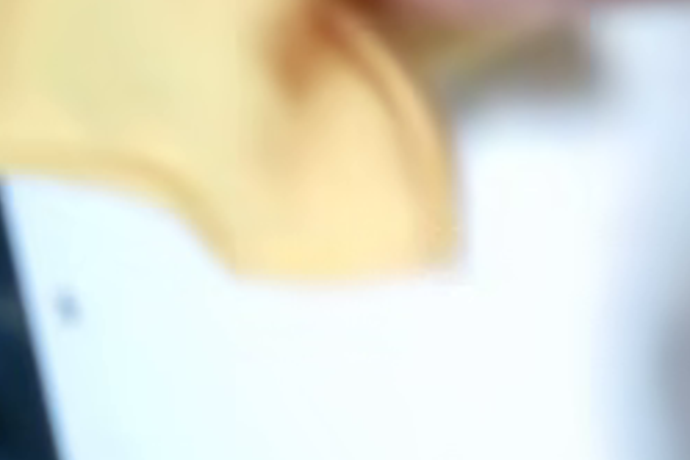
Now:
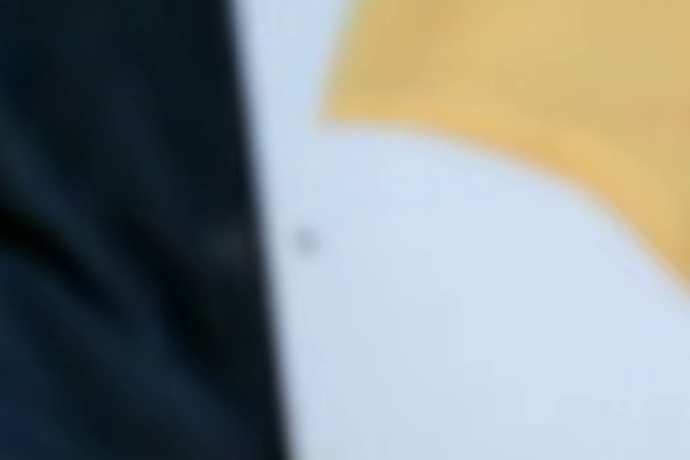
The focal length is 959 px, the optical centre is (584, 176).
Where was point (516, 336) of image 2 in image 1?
[285, 408]
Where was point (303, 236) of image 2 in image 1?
[64, 303]
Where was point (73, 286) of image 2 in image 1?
out of view
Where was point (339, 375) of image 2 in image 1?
[111, 455]
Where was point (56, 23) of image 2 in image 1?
out of view
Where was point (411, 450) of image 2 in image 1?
out of view
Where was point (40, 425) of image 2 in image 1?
out of view
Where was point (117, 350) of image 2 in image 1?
out of view
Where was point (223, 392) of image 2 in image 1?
out of view
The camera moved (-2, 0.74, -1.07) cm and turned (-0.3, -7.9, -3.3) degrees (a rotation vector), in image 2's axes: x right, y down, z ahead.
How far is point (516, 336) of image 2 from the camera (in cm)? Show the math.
Same point in image 1: (285, 408)
Lens distortion: small
Without the rotation = (285, 408) rotated by (0.3, 7.9, 3.3) degrees = (413, 382)
Shift in x = 413 - 516 = -103 px
Pixels from centre = 413 - 584 = -171 px
Depth = (focal length · move right - pixels from centre · move ahead) / shift = (959 · (-2) - (-171) · (-1.07)) / (-103) = (-1918 - 182.97) / (-103) = -2100.97 / (-103) = 20.4 cm
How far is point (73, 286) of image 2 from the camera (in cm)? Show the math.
Same point in image 1: out of view, so can't triangulate
Depth ≈ 42.0 cm
